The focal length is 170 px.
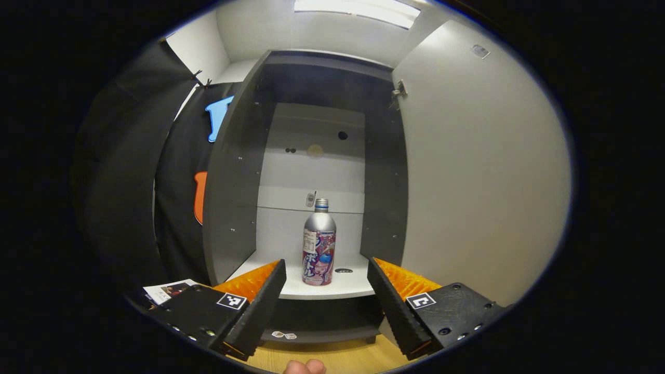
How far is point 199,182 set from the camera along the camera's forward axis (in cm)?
58.5

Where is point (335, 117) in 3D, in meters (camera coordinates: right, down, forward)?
(0.017, -0.297, 0.566)

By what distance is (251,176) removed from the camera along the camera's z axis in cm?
39.5

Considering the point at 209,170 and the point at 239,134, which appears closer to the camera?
the point at 209,170

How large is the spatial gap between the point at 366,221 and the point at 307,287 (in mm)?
310

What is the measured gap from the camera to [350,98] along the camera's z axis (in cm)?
47.6

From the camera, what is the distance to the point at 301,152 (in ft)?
1.737

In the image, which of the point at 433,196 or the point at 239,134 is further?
the point at 239,134

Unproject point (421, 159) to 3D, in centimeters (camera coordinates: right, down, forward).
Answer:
(16.0, -5.8, 25.9)

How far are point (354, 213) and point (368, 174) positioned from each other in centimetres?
15.2

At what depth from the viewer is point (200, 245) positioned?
518mm

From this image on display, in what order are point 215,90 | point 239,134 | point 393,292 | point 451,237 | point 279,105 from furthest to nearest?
1. point 215,90
2. point 279,105
3. point 239,134
4. point 451,237
5. point 393,292

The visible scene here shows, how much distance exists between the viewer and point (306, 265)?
274 millimetres

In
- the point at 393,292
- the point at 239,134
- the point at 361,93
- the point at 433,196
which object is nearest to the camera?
the point at 393,292

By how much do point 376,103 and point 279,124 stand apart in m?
0.342

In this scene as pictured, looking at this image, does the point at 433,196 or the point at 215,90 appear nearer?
the point at 433,196

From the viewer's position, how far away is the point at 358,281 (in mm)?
294

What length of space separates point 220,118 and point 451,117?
3.206 feet

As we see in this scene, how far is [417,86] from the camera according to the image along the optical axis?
24.4cm

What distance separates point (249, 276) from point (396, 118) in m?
0.428

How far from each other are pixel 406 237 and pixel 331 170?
34.8 centimetres

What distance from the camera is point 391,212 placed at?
0.363 meters

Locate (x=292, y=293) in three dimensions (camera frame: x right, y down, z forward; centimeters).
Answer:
(-6.6, 20.6, 22.9)
